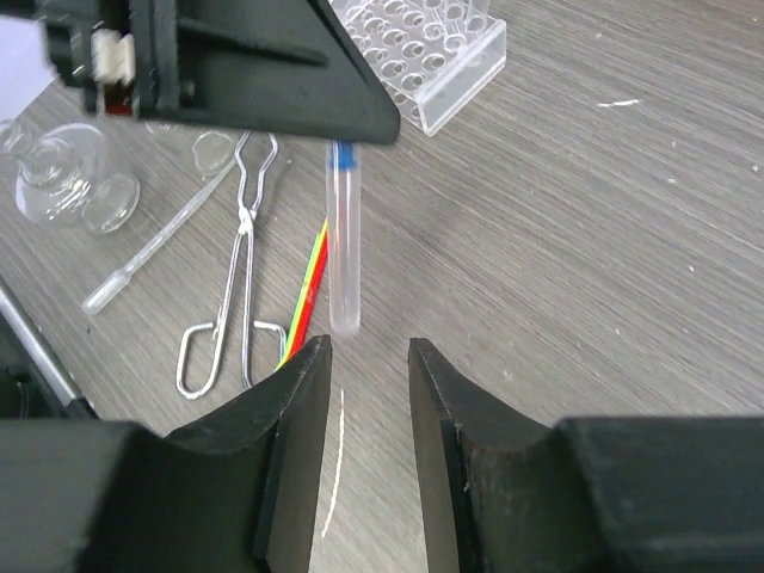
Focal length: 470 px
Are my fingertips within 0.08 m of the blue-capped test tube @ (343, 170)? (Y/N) Y.
